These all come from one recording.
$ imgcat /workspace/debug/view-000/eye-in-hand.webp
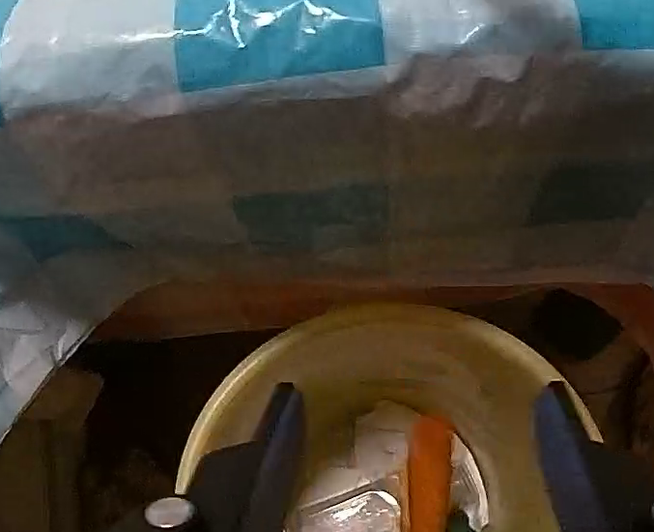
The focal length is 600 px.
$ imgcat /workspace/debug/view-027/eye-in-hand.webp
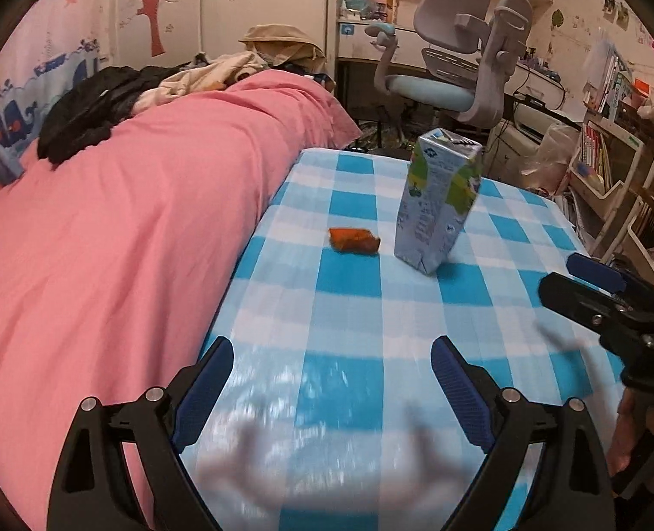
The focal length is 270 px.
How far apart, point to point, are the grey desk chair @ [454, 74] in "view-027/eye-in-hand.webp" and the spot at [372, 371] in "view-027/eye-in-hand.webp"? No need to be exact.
78 cm
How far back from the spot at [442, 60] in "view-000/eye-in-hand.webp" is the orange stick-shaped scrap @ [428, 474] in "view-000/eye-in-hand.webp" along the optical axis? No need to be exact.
26 cm
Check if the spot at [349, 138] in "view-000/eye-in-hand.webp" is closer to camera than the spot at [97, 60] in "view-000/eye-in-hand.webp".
no
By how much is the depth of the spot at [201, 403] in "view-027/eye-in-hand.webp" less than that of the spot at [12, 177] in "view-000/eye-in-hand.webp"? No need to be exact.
10 cm
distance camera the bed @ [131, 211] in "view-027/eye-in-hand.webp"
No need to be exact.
20 cm
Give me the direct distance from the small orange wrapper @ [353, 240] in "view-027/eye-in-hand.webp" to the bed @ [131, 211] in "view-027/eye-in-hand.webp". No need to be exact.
22 cm
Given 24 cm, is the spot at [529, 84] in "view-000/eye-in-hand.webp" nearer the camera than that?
yes
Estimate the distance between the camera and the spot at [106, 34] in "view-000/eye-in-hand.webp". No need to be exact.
15 cm
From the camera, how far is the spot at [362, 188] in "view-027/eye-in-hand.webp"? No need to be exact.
33 cm
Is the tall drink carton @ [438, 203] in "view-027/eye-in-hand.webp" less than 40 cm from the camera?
yes
